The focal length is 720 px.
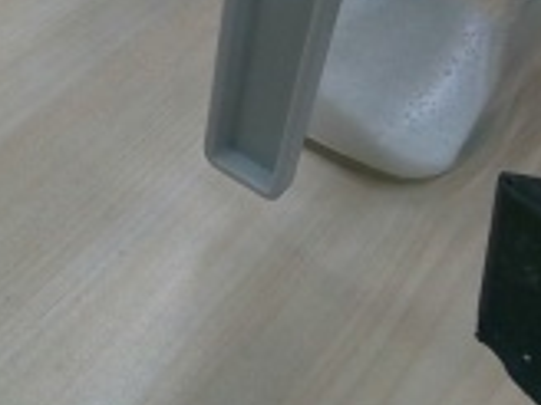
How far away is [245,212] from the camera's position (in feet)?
0.638

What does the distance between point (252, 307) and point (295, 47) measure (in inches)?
2.66

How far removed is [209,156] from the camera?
16.7 centimetres

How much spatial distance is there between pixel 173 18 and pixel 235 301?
11.0 centimetres

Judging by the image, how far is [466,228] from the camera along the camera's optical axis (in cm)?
20.1

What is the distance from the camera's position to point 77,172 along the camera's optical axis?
0.641ft

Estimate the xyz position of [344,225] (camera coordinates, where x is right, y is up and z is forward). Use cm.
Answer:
(1.9, -0.6, 19.6)

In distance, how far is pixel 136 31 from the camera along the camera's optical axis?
0.235 metres

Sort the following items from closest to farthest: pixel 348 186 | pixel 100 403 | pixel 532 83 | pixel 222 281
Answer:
pixel 100 403 < pixel 222 281 < pixel 348 186 < pixel 532 83

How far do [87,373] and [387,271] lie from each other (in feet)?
0.259

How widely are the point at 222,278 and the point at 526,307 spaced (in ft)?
0.321

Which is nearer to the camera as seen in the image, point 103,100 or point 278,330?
point 278,330

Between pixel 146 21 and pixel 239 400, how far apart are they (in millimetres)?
134

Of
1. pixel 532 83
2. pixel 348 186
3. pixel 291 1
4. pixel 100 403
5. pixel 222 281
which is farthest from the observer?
pixel 532 83

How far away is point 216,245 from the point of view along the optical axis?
18.7 cm

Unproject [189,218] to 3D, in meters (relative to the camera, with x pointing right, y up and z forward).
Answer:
(-0.022, -0.004, 0.191)

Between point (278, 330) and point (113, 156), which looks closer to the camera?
point (278, 330)

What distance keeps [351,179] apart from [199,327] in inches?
2.49

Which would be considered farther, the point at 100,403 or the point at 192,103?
the point at 192,103

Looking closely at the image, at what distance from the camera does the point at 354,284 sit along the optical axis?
0.185m

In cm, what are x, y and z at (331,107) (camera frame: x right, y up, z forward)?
(1.6, 2.7, 20.6)

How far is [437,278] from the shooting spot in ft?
0.624

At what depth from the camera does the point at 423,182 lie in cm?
20.9
